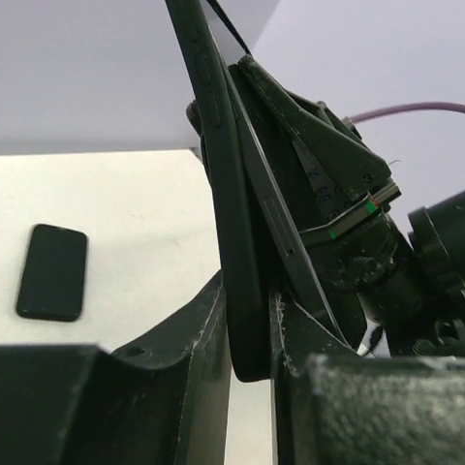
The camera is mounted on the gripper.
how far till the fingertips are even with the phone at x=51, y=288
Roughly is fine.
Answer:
6 inches.
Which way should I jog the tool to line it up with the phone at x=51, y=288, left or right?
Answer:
Left.
